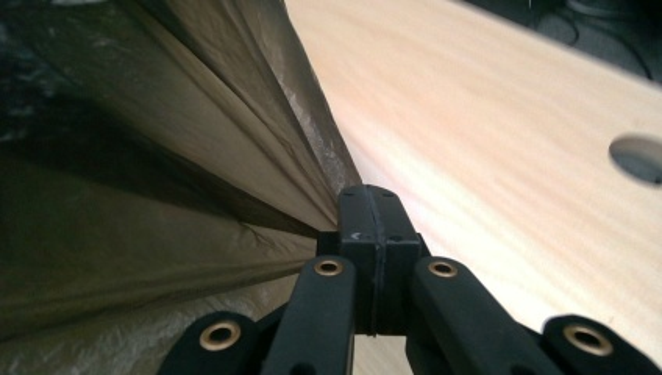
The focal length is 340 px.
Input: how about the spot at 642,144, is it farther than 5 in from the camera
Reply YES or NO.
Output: YES.
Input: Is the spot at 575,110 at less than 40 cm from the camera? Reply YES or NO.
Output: YES.
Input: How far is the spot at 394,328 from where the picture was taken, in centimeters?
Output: 7.9
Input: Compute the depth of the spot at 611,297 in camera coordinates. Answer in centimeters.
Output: 19.2
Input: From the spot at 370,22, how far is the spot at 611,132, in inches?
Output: 10.0
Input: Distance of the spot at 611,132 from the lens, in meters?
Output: 0.263
